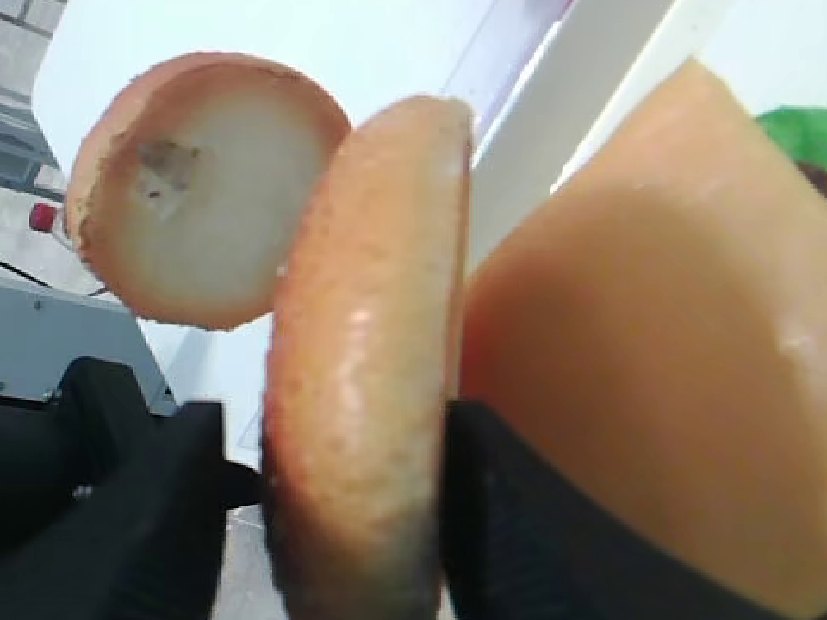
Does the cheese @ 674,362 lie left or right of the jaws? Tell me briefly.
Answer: Pretty sure it's right.
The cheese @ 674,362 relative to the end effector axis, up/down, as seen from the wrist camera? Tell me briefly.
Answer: Around 0.3 centimeters up, I think.
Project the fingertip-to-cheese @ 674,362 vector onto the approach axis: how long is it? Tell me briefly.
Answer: Roughly 2.4 centimeters.
